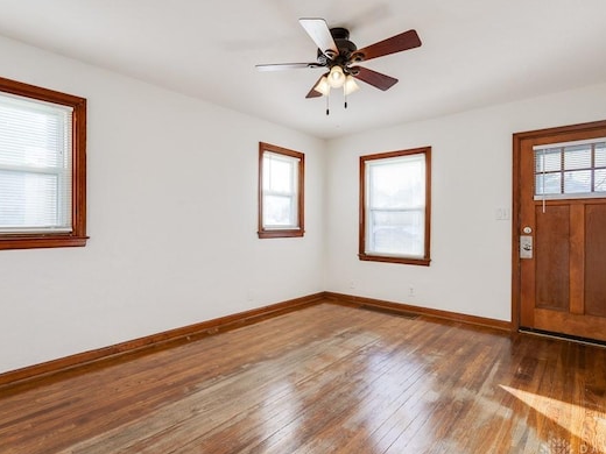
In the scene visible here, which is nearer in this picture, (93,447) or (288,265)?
(93,447)

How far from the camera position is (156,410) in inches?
90.9

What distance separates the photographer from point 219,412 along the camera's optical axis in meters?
2.29

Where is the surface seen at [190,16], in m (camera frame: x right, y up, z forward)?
(-0.77, 1.43, 2.32)

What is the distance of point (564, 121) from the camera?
12.3ft

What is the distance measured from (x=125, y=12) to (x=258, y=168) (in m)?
2.53

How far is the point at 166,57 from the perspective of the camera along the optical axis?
2908 mm

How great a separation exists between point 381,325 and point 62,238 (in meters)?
3.44

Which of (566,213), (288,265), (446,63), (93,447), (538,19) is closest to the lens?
(93,447)

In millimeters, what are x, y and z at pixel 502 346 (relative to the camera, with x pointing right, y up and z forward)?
(2027, -1211, 3598)

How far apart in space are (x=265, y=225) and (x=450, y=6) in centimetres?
329

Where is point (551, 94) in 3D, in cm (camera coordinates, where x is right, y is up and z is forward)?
(271, 144, 382)

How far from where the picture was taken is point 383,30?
2.49 meters

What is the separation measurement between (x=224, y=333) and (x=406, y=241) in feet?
9.11

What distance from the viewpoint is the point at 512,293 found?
406 cm

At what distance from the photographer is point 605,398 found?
2.54 m

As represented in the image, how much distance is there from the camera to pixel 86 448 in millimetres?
1919

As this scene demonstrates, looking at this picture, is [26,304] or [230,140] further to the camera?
[230,140]

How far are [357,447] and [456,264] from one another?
10.2ft

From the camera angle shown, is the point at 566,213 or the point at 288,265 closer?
the point at 566,213

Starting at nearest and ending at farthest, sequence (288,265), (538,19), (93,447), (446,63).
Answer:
(93,447), (538,19), (446,63), (288,265)

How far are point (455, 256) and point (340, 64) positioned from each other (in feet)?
9.86

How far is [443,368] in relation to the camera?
3022 mm
